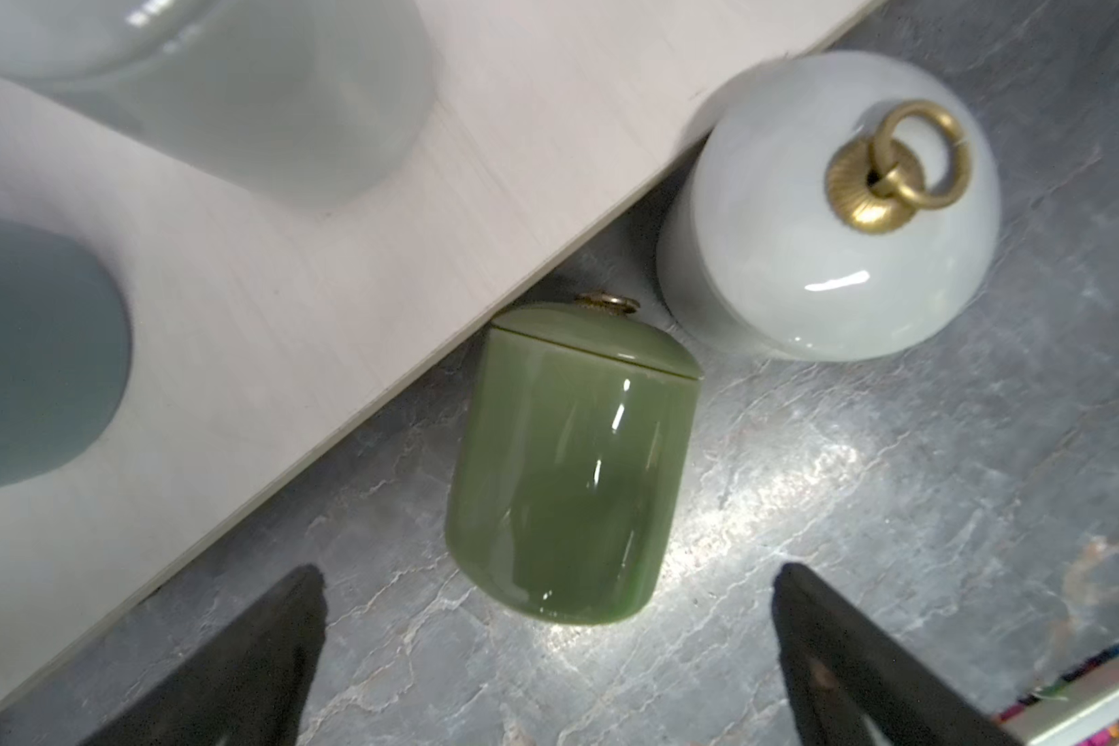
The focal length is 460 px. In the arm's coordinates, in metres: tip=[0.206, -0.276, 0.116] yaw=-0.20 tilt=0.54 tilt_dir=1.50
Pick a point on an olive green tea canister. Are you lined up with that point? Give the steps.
Olive green tea canister: at (565, 483)
Spot straight below the gripper: (545, 549)
Gap right in the image ≈ 0.005 m
Gap up in the image ≈ 0.015 m
Image right, in the arm's axes = (cos(yaw), sin(yaw)) = (cos(-0.20), sin(-0.20)) = (0.980, -0.199)
Image up, in the arm's axes = (-sin(yaw), cos(yaw)) = (0.199, 0.980)
Move = gap right × image right + gap up × image up = 0.005 × (0.980, -0.199) + 0.015 × (0.199, 0.980) = (0.008, 0.014) m
Target = tip + move = (0.206, -0.276) + (0.008, 0.014) = (0.214, -0.262) m
Distance to move = √(0.008² + 0.014²) = 0.016 m
Lined up (within 0.02 m)? 0.016 < 0.02, so yes
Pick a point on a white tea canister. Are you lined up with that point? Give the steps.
White tea canister: at (829, 233)
Spot straight below the gripper: (545, 549)
Gap right in the image ≈ 0.068 m
Gap up in the image ≈ 0.073 m
Image right, in the arm's axes = (cos(yaw), sin(yaw)) = (cos(-0.20), sin(-0.20)) = (0.980, -0.199)
Image up, in the arm's axes = (-sin(yaw), cos(yaw)) = (0.199, 0.980)
Move = gap right × image right + gap up × image up = 0.068 × (0.980, -0.199) + 0.073 × (0.199, 0.980) = (0.081, 0.058) m
Target = tip + move = (0.206, -0.276) + (0.081, 0.058) = (0.287, -0.218) m
Distance to move = √(0.081² + 0.058²) = 0.100 m
Lined up (within 0.02 m)? 0.100 ≥ 0.02, so no
